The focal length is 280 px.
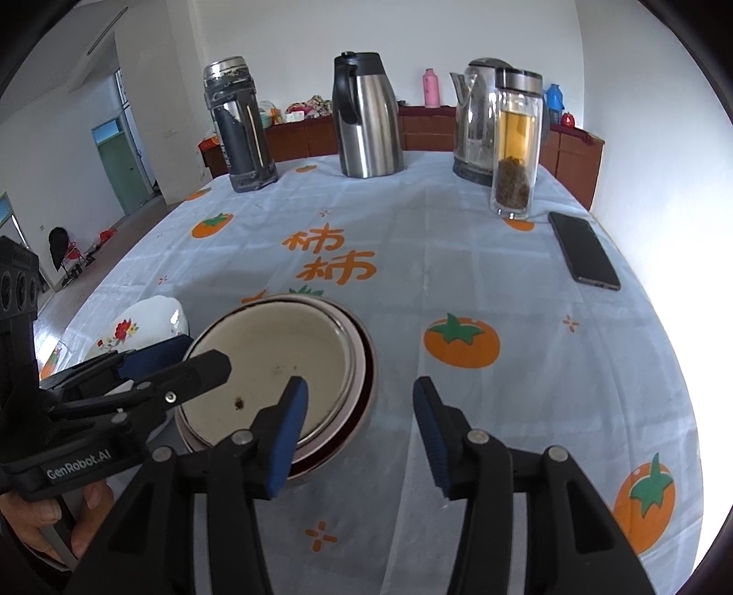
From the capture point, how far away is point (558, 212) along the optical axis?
0.337 m

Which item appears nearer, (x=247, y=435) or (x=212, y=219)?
(x=247, y=435)

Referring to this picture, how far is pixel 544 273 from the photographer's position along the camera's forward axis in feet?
0.851

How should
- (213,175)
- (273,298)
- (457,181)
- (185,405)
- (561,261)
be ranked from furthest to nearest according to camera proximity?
(213,175)
(457,181)
(561,261)
(273,298)
(185,405)

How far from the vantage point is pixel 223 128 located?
460 millimetres

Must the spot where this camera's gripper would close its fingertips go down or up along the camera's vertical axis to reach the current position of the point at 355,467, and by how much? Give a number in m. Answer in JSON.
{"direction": "down", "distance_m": 0.063}

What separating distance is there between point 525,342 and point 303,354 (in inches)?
7.02

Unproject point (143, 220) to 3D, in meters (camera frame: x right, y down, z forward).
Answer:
(-3.564, -1.529, 3.450)

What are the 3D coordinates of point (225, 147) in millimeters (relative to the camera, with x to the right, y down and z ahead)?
(-296, -369, 495)

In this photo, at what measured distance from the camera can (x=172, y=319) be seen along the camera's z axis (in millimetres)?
231

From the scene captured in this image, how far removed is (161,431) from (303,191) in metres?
0.466

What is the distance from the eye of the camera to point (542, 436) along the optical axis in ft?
0.493

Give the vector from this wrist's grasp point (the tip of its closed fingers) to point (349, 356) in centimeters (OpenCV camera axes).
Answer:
(-0.6, -1.4, 1.9)

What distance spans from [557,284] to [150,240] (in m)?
0.760

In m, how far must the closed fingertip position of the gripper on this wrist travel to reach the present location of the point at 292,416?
0.044

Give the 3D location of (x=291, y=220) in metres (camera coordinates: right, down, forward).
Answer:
(-0.103, -0.143, 0.410)

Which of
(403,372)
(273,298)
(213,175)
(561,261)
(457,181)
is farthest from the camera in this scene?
(213,175)

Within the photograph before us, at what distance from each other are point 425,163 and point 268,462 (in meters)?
0.622

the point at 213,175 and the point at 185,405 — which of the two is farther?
the point at 213,175

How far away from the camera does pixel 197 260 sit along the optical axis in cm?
38.0

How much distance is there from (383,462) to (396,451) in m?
0.012

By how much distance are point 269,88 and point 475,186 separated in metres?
2.735

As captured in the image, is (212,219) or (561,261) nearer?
(561,261)

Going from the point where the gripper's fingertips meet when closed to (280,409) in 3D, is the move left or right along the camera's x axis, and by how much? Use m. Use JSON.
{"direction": "left", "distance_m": 0.028}

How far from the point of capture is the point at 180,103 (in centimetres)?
208.3

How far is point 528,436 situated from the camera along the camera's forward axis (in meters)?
0.153

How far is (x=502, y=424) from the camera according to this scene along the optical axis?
0.164 m
